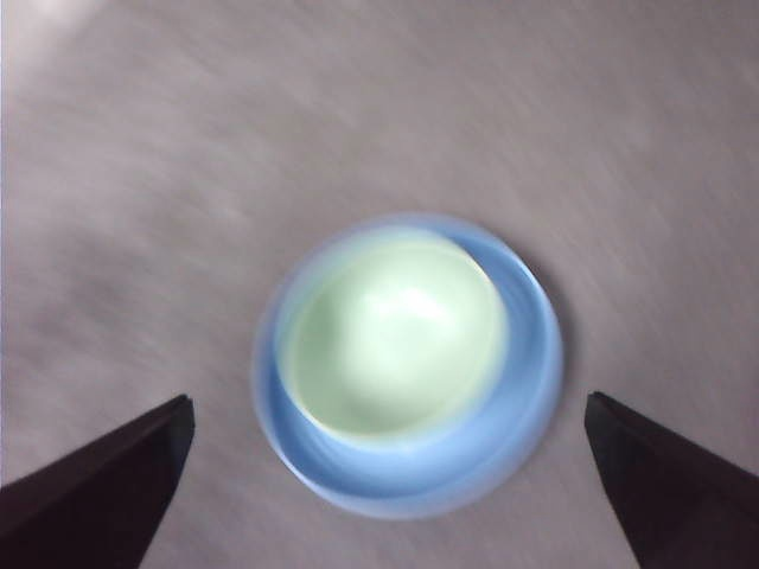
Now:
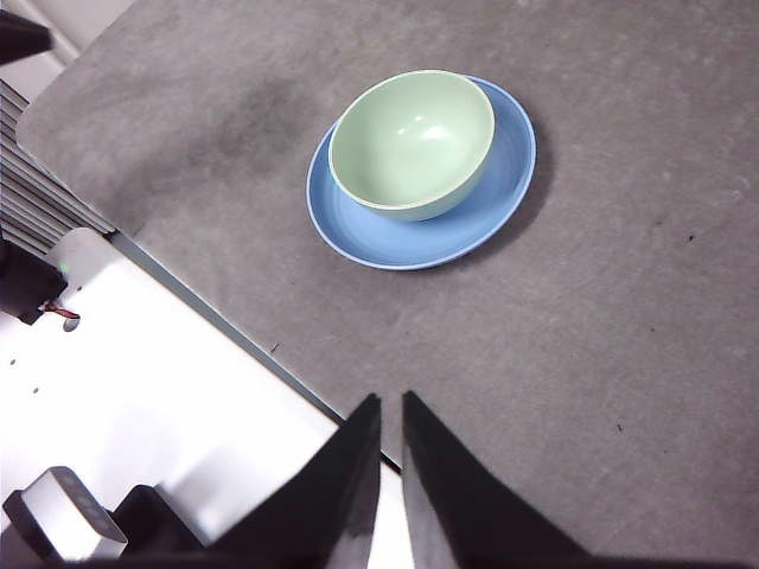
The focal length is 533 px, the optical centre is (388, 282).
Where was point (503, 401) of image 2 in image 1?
out of view
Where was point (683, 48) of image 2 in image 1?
[497, 131]
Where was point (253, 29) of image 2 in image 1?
[57, 178]
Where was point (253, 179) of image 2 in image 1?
[72, 361]
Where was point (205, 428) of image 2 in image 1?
out of view
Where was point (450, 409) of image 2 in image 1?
out of view
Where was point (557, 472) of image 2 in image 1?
out of view
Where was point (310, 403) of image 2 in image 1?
out of view
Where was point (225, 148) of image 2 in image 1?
[39, 328]
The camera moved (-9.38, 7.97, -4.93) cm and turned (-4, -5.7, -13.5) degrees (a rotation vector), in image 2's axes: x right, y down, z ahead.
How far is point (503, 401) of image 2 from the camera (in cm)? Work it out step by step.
Match in image 1: out of view, so can't triangulate
Depth ≈ 37.8 cm
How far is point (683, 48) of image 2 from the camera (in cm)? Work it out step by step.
Match in image 1: (497, 131)
Lens distortion: small
With the camera's turn undone = (497, 131) rotated by (4, 5.7, 13.5) degrees = (595, 123)
Parallax in x = 595 - 683 = -88 px
Pixels from centre = 595 - 388 = 207 px
Depth = (focal length · move right - pixels from centre · move ahead) / parallax = (533 · (-9.38) - 207 · (-4.93)) / (-88) = (-4999.54 - (-1020.51)) / (-88) = -3979.03 / (-88) = 45.2 cm
